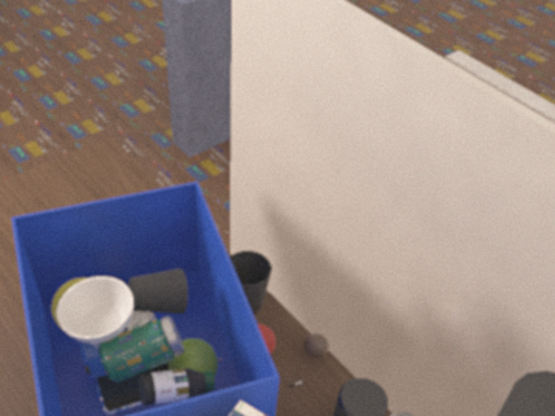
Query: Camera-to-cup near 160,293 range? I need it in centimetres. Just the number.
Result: 101.7
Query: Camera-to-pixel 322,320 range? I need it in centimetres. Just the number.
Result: 185.9
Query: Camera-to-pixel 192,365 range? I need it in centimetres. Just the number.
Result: 99.5
